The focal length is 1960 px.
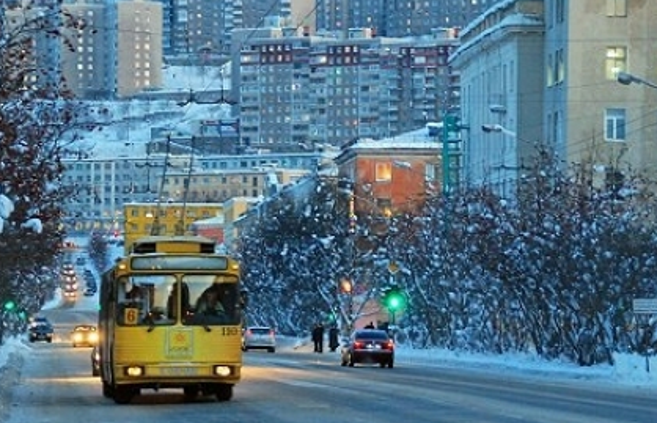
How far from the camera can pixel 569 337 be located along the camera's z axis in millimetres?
58671

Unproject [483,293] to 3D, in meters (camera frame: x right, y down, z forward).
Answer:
(5.46, 2.88, 69.20)

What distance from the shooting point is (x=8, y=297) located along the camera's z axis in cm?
6295

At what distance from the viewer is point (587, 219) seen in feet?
186

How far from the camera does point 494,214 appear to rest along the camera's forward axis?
6397cm

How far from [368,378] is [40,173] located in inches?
557

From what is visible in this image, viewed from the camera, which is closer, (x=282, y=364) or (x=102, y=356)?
(x=102, y=356)

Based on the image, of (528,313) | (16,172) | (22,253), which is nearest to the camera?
(16,172)

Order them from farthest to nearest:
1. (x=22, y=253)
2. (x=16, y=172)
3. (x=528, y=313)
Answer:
(x=528, y=313)
(x=22, y=253)
(x=16, y=172)

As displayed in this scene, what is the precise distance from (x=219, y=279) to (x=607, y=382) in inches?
552

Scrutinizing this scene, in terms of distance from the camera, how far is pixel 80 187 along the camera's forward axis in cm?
5200

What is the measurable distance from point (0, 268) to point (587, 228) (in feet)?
59.7

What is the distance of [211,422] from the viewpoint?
3013 centimetres

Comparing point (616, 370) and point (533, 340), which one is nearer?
point (616, 370)

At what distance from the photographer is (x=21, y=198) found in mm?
38520

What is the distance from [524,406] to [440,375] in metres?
20.9

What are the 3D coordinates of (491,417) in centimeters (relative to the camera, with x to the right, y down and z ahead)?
(249, 315, 3005)

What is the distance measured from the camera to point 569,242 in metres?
56.3

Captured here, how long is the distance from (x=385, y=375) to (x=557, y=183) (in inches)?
478

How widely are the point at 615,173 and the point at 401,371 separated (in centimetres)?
1020

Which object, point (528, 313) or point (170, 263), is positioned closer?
point (170, 263)

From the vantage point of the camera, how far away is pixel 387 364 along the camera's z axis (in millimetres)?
64749

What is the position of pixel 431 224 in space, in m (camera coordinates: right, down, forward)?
(4.18, 0.51, 79.69)
